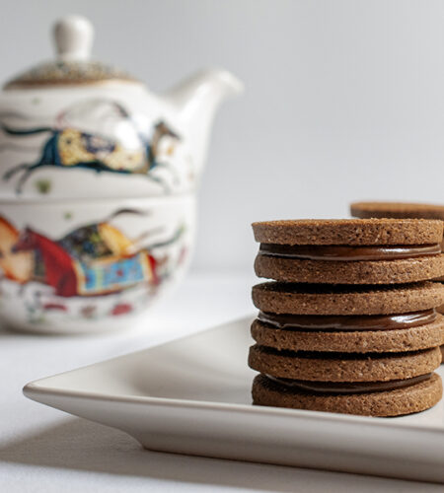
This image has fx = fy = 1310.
Operator: Width across the teapot finial knob, please.
A: 2.4cm
B: 1.3cm
C: 0.7cm
Robot: A
Operator: What's the actual width across the teapot spout?
A: 4.1cm
B: 2.8cm
Robot: B
Operator: Say how far the teapot lid at pixel x=70, y=60 is from the teapot spout at pixel x=201, y=105.
A: 11.7cm
B: 4.9cm
C: 7.5cm
Robot: C
